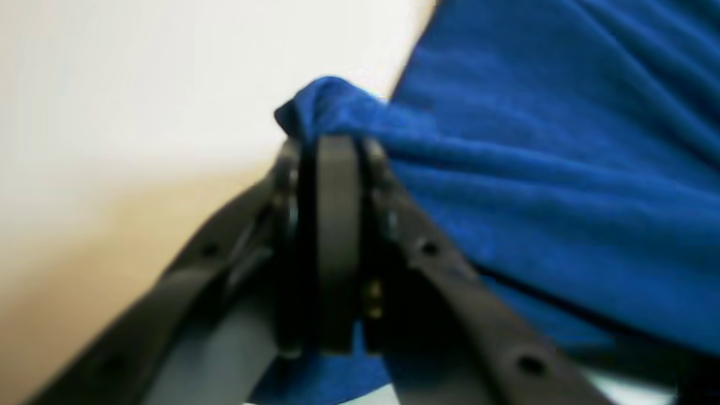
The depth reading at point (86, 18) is 233 millimetres.
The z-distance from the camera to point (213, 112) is 225 millimetres.
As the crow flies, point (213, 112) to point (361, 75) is 70 millimetres.
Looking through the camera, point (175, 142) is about 220 millimetres away.
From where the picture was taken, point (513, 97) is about 235 millimetres away.
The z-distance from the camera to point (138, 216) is 209 millimetres.
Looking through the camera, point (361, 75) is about 235 millimetres away.
